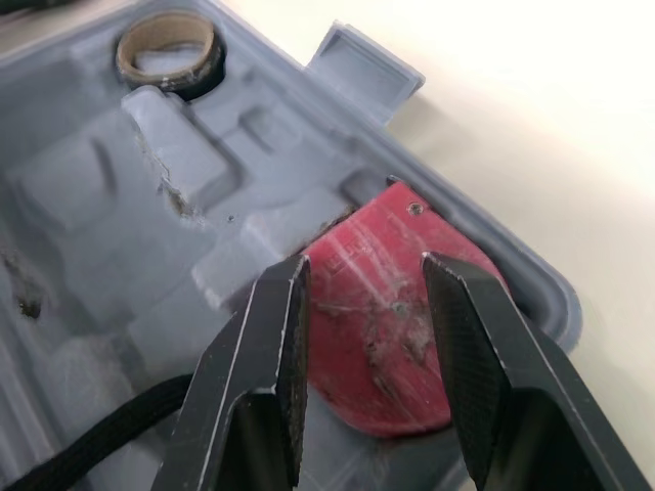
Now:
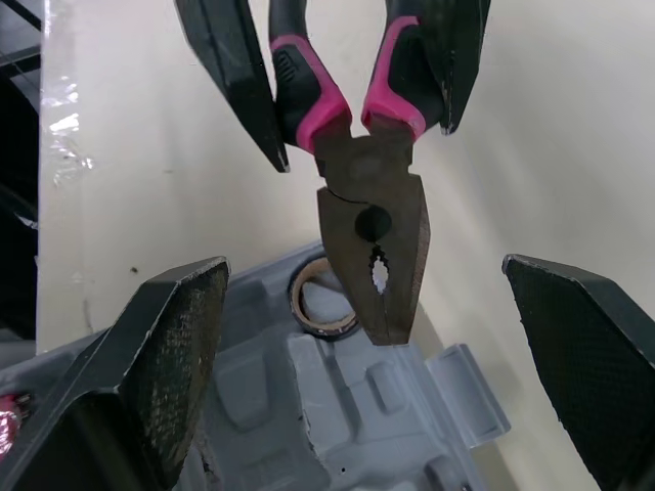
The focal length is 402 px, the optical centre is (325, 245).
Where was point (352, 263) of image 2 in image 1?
moved
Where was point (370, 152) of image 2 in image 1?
moved
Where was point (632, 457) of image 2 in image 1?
on the gripper
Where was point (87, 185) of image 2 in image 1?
out of view
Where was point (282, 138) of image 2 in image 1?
out of view
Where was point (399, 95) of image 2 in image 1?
out of view
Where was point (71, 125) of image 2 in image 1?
out of view
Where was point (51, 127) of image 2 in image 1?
out of view
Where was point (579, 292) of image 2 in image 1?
on the gripper
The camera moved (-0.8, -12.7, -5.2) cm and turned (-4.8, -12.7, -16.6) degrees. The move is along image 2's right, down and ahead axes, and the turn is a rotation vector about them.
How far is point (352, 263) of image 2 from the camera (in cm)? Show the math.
Match in image 1: it moved, so can't triangulate
Estimated depth: about 10.7 cm
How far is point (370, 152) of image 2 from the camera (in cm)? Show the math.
Match in image 1: it moved, so can't triangulate
Estimated depth: about 11.0 cm
